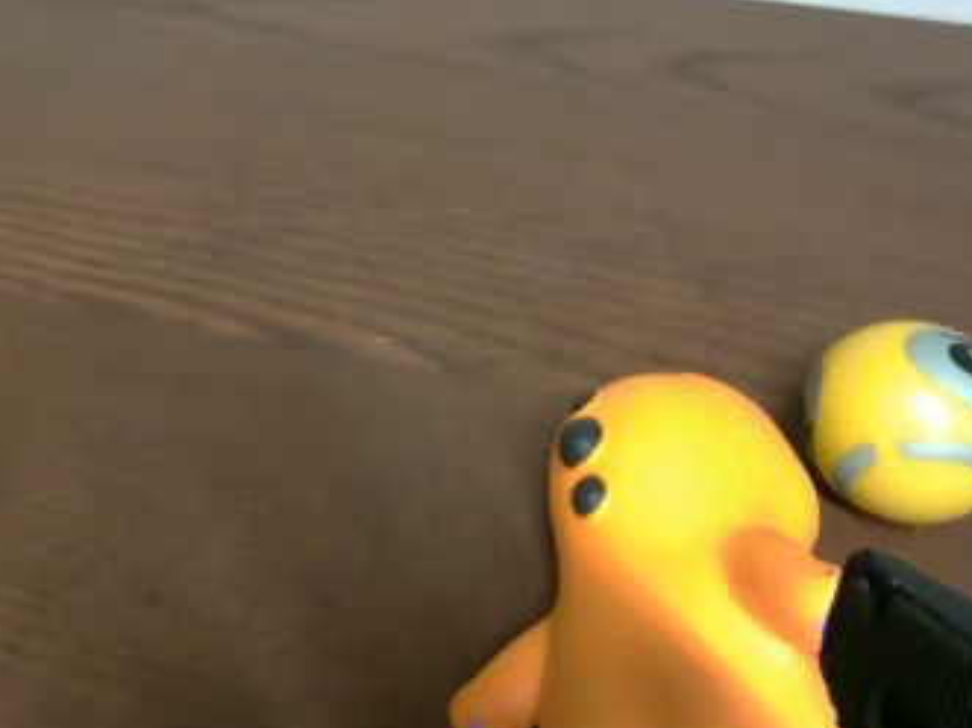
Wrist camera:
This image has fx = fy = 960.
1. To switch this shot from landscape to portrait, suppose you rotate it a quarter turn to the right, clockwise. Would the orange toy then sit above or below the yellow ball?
above
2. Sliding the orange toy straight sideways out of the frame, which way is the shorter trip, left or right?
right
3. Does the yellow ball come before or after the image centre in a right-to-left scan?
before
